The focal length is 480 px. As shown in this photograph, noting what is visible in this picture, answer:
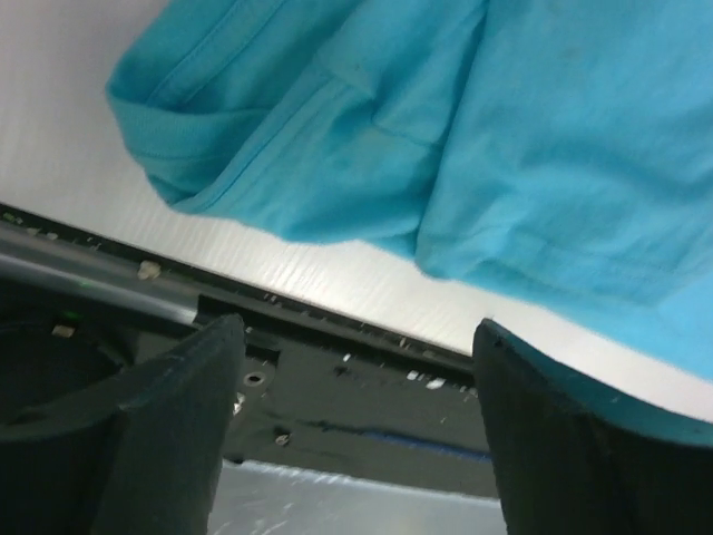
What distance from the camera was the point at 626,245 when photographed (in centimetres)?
21.4

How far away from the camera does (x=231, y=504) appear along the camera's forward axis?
1.151 ft

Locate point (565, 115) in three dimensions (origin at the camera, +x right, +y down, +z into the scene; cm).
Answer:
(7.3, -5.3, 16.8)

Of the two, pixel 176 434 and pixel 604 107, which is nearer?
pixel 176 434

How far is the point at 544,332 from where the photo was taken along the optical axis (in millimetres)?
272

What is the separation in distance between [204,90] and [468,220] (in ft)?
0.349

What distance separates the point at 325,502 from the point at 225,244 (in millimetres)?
254

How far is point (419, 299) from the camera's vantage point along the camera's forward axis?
241 millimetres

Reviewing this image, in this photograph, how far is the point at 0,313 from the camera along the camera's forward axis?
199mm

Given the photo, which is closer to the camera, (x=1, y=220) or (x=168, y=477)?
(x=168, y=477)

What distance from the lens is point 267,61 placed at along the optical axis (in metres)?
0.152

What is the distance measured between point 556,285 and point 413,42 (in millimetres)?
136

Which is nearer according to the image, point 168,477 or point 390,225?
point 168,477

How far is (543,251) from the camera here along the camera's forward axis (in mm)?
215

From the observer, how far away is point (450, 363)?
28.5 cm

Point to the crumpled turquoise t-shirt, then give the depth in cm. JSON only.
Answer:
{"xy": [540, 134], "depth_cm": 16.9}

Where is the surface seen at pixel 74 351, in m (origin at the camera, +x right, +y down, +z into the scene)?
(-0.120, 0.036, 0.202)

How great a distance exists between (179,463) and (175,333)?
0.139 metres
